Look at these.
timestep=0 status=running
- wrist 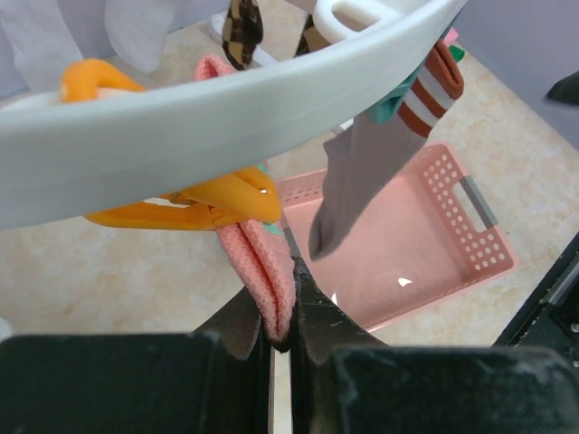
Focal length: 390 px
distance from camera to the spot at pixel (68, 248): 47.9 cm.
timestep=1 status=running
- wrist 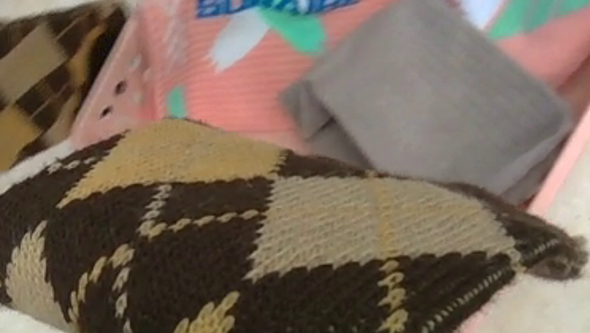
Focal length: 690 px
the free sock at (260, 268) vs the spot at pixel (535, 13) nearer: The free sock at (260, 268).
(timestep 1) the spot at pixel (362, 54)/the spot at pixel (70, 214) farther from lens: The spot at pixel (362, 54).
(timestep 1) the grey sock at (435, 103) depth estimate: 33.2 cm.
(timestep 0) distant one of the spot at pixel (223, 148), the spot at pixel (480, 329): The spot at pixel (480, 329).
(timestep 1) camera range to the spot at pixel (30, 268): 9.3 cm.
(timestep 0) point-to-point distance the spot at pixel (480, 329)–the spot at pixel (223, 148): 59.5 cm.
